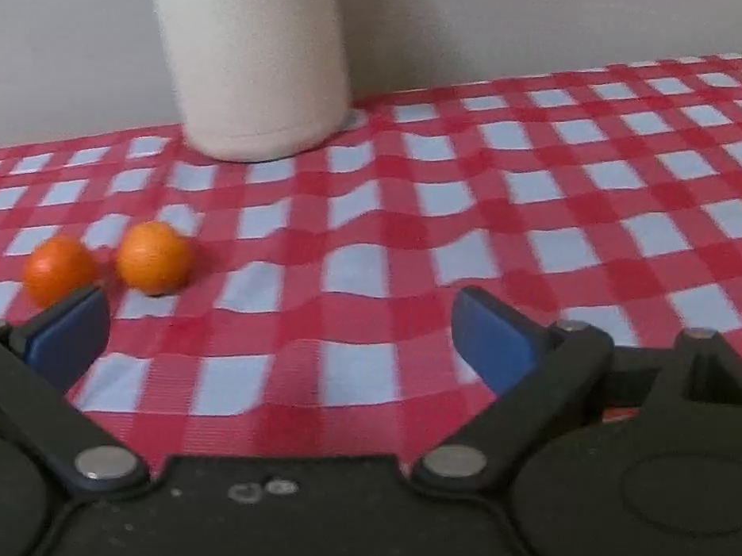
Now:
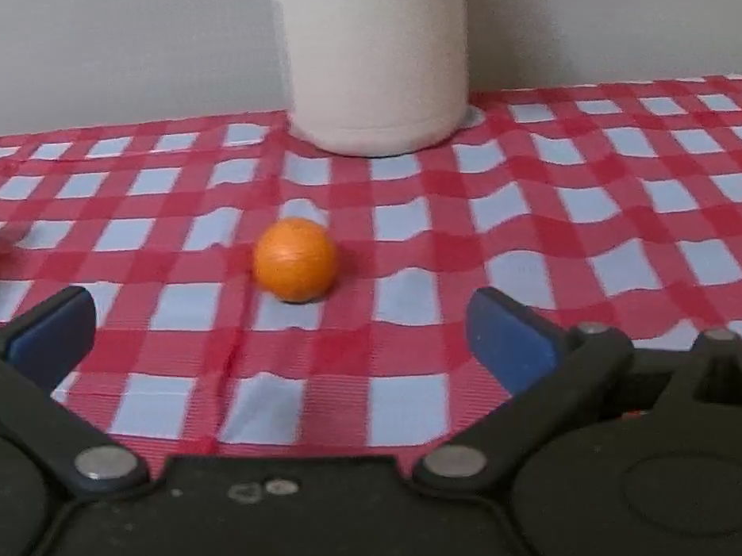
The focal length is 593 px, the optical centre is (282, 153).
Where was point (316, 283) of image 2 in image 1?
[168, 277]
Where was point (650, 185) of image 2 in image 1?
[513, 177]
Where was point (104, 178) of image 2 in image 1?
[23, 191]
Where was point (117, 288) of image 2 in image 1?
[20, 286]
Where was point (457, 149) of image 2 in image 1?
[332, 151]
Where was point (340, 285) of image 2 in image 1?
[194, 279]
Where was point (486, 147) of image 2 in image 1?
[359, 148]
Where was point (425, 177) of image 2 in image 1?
[297, 178]
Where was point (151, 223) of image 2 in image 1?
[55, 229]
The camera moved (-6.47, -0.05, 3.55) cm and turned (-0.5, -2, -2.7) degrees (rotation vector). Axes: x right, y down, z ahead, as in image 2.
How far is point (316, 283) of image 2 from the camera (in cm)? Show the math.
In image 1: (168, 277)
Lens distortion: small
Corrected for the turn = (168, 277) rotated by (0.5, 2, 2.7) degrees = (184, 266)
Shift in x = 184 - 316 = -132 px
Pixels from centre = 184 - 282 = -98 px
Depth = (focal length · move right - pixels from centre · move ahead) / shift = (593 · (-6.47) - (-98) · 3.55) / (-132) = (-3836.71 - (-347.9)) / (-132) = -3488.81 / (-132) = 26.4 cm
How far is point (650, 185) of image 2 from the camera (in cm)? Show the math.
In image 1: (513, 177)
Lens distortion: too large to triangulate
Estimated depth ≈ 29.9 cm
